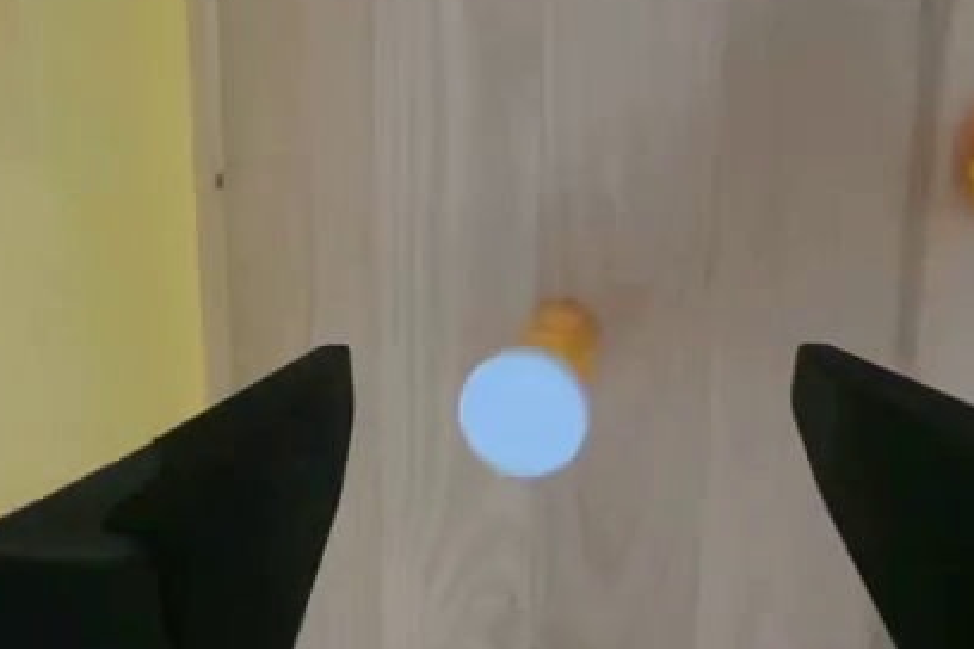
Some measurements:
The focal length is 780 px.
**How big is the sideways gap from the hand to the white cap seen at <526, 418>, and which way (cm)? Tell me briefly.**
Should be 0.7 cm to the left.

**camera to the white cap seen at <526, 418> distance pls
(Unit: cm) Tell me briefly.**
About 15.4 cm from the camera.

